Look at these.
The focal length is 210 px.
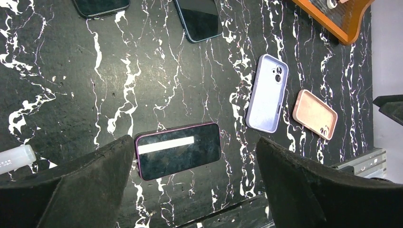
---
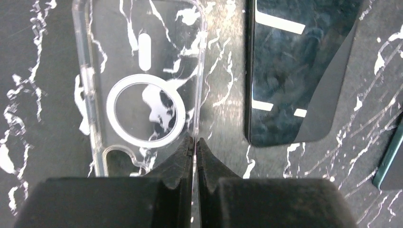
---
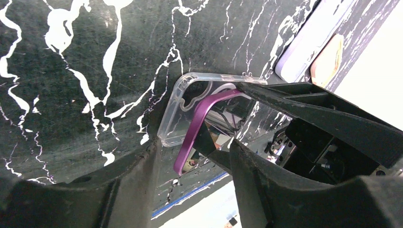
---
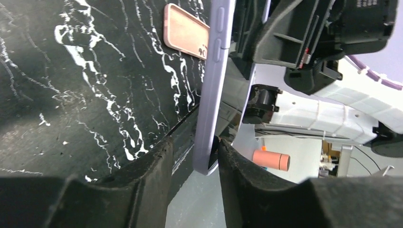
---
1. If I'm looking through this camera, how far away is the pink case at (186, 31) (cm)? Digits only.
40.7
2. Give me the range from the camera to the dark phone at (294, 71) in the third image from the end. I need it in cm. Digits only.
14.3
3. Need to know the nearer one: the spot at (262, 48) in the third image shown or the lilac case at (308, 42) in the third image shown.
spot at (262, 48) in the third image shown
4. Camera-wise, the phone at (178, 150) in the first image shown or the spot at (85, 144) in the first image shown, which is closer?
spot at (85, 144) in the first image shown
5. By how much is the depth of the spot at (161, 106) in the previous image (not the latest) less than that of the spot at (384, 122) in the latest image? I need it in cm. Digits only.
17.6
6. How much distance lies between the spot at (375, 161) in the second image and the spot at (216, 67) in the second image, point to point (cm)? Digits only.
18.9
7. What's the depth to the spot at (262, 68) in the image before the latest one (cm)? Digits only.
25.3
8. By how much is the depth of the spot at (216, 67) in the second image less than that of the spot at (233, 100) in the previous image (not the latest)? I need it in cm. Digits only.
4.8
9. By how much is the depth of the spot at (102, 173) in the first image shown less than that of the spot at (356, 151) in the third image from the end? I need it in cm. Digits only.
9.2
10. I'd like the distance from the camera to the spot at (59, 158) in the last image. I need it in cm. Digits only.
23.6
